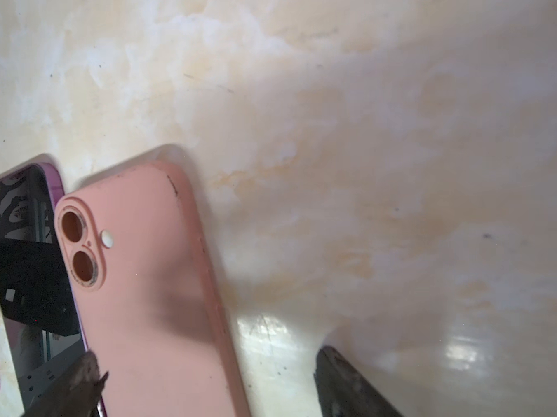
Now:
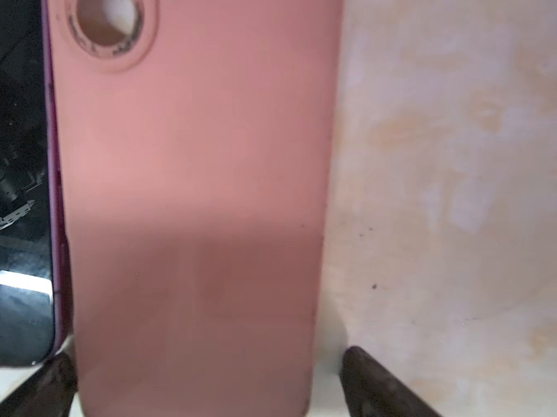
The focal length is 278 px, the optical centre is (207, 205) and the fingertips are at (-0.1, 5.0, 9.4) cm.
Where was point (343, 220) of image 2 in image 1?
[260, 360]
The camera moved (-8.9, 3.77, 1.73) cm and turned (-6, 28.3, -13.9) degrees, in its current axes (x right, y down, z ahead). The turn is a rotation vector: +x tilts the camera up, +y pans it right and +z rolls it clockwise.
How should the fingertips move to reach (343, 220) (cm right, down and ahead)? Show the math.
In image 1: (260, 360)
Lens distortion: small
With the camera's turn undone = (260, 360) rotated by (6, -28.3, 13.9) degrees = (85, 323)
Disparity in x = 85 - 343 = -258 px
Pixels from centre = 85 - 207 = -122 px
Depth = (focal length * move right - pixels from centre * move ahead) / disparity = (278 * (-8.9) - (-122) * 1.73) / (-258) = (-2474.2 - (-211.06)) / (-258) = -2263.14 / (-258) = 8.8 cm
Right of the camera = (x - centre x) * depth / focal length = (343 - 207) * 8.8 / 278 = 4.3 cm
Down from the camera = (y - centre y) * depth / focal length = (220 - 205) * 8.8 / 278 = 0.5 cm
From the fingertips = (right, down, depth) - fingertips = (4.3, 0.5, 8.8) - (-0.1, 5.0, 9.4) = (4.4, -4.5, -0.6) cm
Between the fingers? no
